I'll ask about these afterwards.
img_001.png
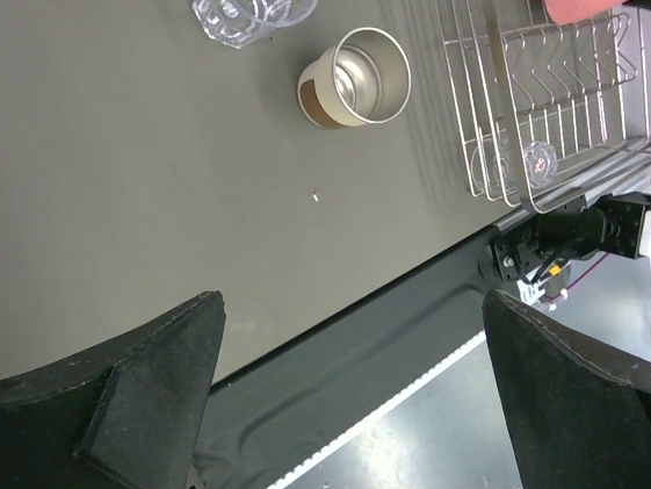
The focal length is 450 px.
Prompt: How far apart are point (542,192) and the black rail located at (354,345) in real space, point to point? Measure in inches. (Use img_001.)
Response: 13.3 inches

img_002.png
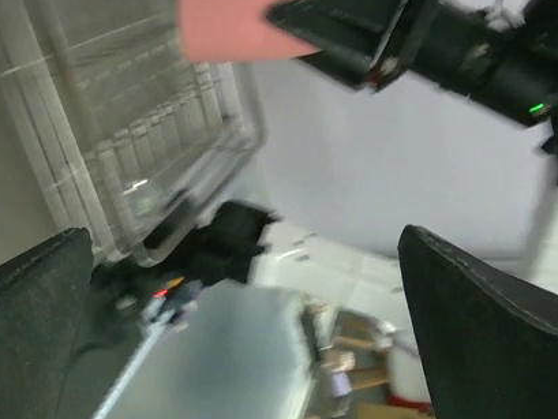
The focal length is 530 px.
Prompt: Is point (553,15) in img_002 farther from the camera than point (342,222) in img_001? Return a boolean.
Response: false

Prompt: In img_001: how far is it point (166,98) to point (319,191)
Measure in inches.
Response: 6.3 inches

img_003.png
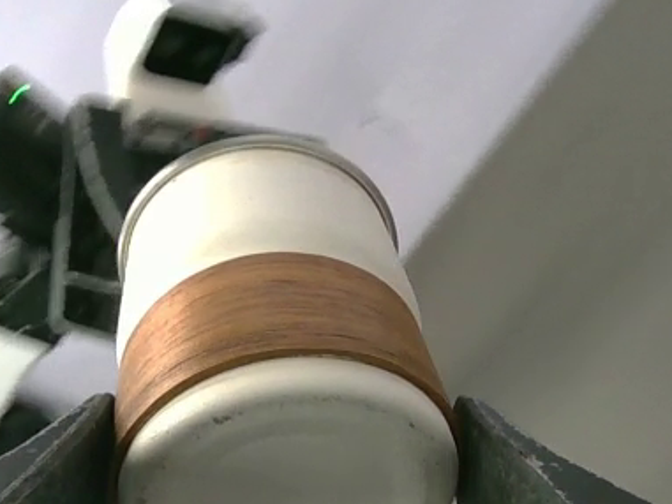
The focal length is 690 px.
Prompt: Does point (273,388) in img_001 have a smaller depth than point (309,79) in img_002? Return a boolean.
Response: true

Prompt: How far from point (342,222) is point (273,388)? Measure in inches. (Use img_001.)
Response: 7.0 inches

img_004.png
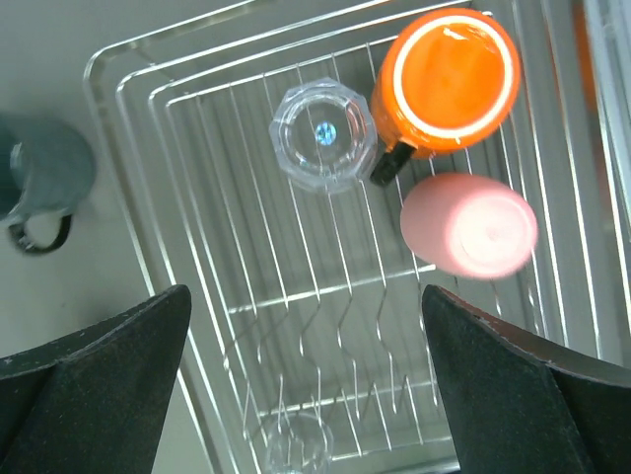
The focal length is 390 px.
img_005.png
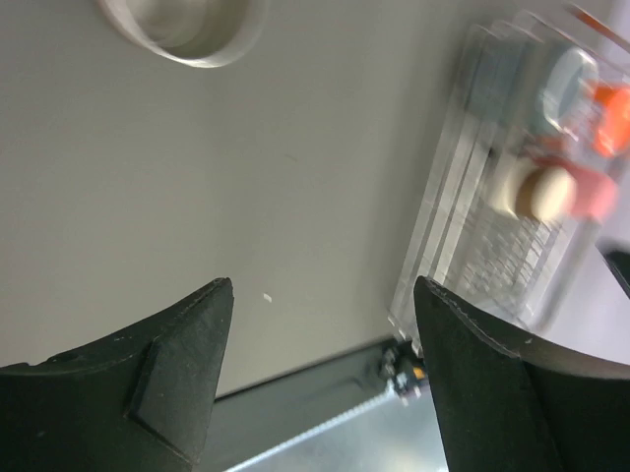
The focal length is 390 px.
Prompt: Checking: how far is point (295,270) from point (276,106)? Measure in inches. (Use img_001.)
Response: 6.1 inches

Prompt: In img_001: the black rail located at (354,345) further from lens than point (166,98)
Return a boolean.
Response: true

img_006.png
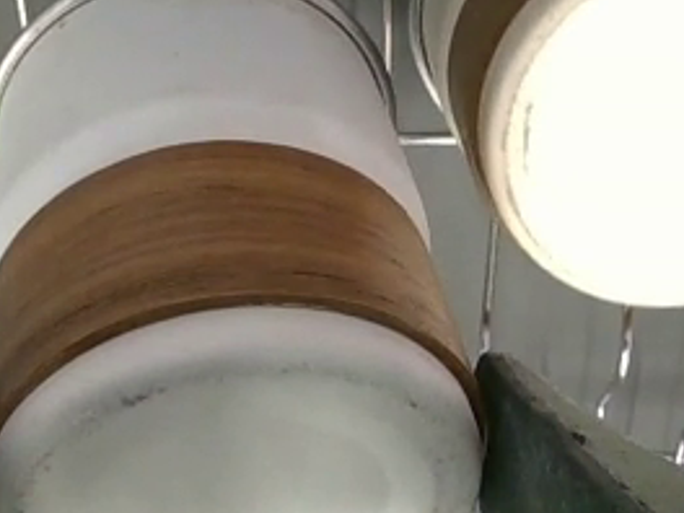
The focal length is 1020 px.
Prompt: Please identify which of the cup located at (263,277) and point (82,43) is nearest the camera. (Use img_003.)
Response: the cup located at (263,277)

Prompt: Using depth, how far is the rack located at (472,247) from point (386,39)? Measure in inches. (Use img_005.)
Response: 14.4 inches

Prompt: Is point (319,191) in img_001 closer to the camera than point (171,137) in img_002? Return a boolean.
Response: true

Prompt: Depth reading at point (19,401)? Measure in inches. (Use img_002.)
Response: 4.0 inches

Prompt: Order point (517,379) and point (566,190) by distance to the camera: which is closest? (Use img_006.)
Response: point (517,379)

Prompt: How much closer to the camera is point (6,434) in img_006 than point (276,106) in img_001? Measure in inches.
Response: 12.1 inches

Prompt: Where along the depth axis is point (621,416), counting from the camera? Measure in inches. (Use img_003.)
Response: 21.1 inches

